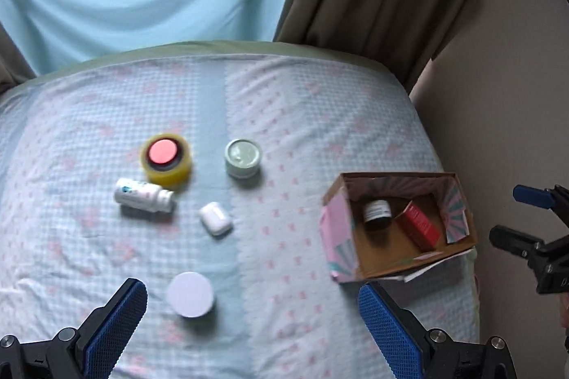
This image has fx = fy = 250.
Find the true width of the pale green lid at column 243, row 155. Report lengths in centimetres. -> 6.5
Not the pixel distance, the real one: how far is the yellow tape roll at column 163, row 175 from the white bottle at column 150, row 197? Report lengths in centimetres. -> 4.8
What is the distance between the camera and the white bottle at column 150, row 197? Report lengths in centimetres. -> 41.0
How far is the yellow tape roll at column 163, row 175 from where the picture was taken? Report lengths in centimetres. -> 42.6
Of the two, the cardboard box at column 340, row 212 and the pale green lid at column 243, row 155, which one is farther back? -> pale green lid
